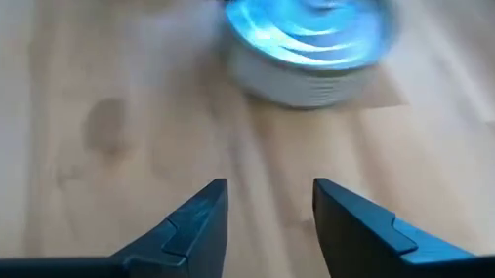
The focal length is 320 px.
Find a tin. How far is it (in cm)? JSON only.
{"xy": [305, 33], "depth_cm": 13.8}
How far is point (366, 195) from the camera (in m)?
0.143
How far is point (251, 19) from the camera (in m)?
0.140
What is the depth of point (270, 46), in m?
0.135
